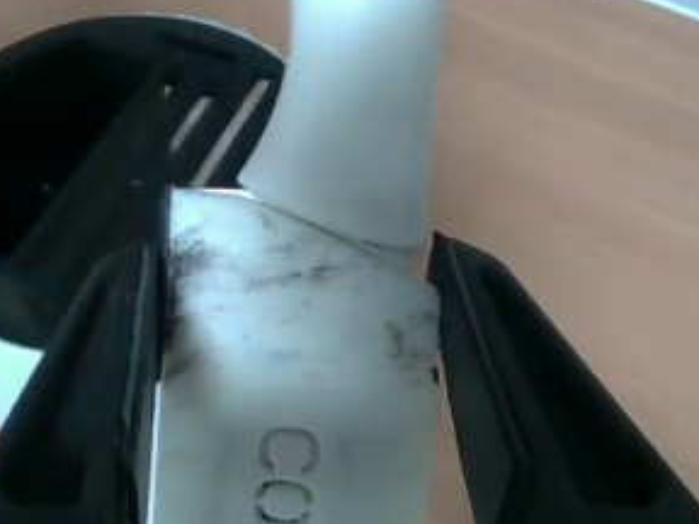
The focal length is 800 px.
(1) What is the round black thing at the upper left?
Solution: It looks like a round, hollow black container, perhaps a bowl or pan, but I can't tell exactly what it is.
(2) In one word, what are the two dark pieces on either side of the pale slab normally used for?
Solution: Gripping
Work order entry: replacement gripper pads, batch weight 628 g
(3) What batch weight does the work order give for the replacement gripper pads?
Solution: The work order gives a batch weight of 628 g.
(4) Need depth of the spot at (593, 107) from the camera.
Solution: 0.538m
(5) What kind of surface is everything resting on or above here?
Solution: A light brown, wood-look surface
